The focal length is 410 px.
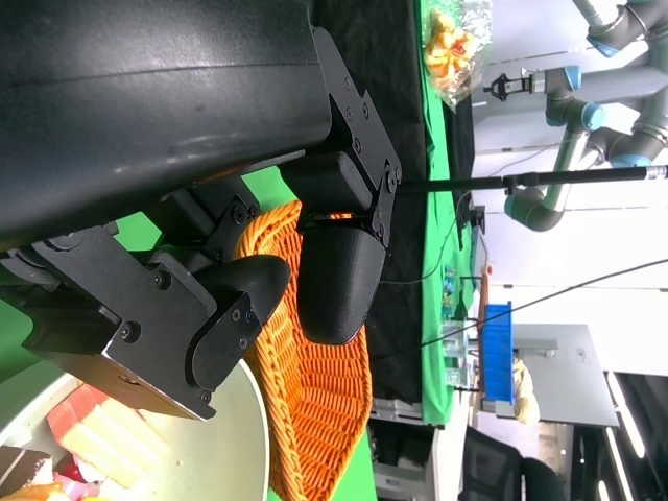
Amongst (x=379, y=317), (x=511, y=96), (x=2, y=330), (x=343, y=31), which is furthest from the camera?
(x=511, y=96)

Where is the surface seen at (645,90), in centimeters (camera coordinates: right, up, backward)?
(102.1, 54.3, -135.6)

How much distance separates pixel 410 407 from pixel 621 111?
130.1 centimetres

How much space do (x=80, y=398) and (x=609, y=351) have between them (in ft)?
8.212

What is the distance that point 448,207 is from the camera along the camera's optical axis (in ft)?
3.458

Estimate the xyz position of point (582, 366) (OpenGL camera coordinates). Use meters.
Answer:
(0.852, -0.406, -1.429)

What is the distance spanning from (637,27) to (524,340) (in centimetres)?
110.5

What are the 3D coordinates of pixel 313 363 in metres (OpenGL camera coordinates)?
(-0.035, -0.141, -0.515)

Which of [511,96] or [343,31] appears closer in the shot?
[343,31]

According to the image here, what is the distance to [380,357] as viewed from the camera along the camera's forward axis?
109.0cm

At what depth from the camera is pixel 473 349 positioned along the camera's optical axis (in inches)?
44.46

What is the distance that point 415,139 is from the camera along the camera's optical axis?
33.52 inches

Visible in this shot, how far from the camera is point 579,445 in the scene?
4.609 meters

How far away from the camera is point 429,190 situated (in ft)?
2.817

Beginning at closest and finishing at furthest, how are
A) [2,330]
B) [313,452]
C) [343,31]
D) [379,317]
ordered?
1. [2,330]
2. [313,452]
3. [343,31]
4. [379,317]

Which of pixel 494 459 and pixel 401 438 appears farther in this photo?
pixel 494 459

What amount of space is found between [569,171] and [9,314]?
85.1 cm

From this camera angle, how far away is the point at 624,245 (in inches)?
75.06

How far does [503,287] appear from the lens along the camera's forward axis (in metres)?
2.164

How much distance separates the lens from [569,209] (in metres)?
1.926

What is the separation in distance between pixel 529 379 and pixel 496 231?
43.02 inches

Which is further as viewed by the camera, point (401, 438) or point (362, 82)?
point (401, 438)

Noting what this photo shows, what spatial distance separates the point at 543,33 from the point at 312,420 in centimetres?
170.6
